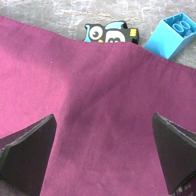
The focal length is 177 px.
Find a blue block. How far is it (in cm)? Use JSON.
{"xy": [173, 35], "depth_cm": 17.8}
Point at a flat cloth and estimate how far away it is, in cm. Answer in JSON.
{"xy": [96, 94], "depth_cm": 18.8}
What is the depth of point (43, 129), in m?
0.120
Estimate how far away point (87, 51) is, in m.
0.195
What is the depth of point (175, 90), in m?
0.206
